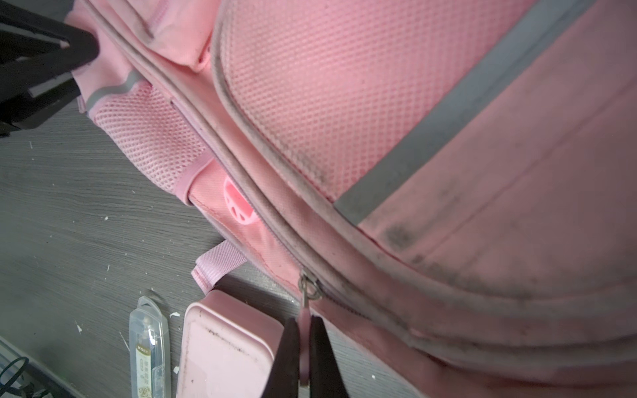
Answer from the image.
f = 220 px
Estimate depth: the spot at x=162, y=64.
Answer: 11.3 cm
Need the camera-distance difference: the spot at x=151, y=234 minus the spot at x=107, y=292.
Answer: -4.3 cm
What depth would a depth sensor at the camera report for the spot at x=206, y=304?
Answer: 18.0 cm
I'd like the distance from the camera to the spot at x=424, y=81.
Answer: 6.8 cm
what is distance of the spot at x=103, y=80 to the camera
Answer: 14.5 cm
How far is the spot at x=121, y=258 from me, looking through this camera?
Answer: 25.7 cm
